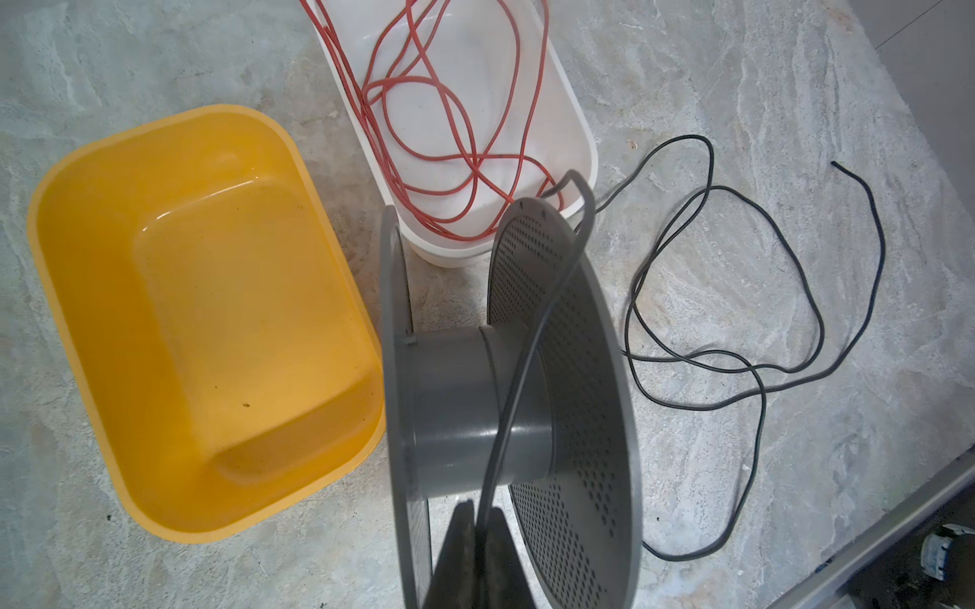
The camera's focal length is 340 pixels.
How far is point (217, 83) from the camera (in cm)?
29.6
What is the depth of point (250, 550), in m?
0.253
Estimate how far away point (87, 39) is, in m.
0.288
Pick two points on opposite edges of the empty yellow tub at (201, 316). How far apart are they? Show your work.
True span ≈ 24.5 cm
Edge pixels: (142, 126), (281, 510)
Span in pixels = sqrt((281 - 142)^2 + (510 - 126)^2) = 408 px
